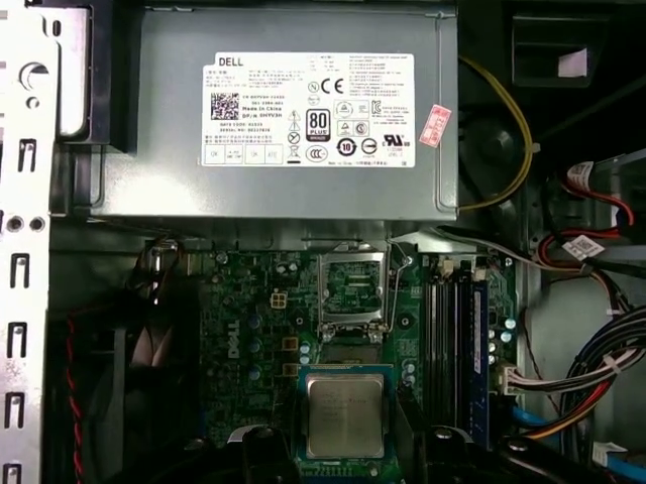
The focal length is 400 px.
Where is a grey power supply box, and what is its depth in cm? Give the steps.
Location: (301, 113)
Opposite edges: (138, 114), (456, 117)
Span in the image = sqrt((456 - 138)**2 + (117 - 114)**2) = 318 px
Real span ~ 11.6 cm
Distance from the camera = focal length * real span / span in the image = 400 * 11.6 / 318 = 14.6 cm
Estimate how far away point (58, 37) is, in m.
0.132
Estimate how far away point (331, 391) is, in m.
0.149
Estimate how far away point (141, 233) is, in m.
0.209
